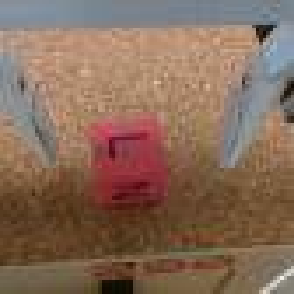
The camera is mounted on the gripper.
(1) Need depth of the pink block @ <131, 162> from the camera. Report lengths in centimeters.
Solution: 17.6cm
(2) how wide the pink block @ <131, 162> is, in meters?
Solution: 0.033m
